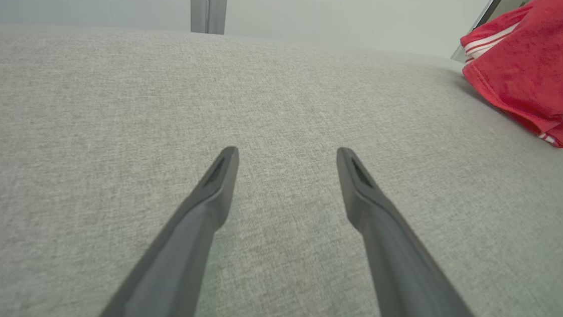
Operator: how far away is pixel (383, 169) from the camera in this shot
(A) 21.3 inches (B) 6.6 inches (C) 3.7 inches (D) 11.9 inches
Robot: (B) 6.6 inches
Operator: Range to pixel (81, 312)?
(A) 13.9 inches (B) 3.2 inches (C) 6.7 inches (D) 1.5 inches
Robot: (B) 3.2 inches
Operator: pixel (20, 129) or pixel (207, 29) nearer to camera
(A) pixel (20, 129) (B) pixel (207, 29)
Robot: (A) pixel (20, 129)
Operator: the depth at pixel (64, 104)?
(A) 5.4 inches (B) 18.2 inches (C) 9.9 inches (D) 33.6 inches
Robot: (A) 5.4 inches
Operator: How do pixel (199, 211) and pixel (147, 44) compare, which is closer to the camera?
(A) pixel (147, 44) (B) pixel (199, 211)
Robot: (B) pixel (199, 211)
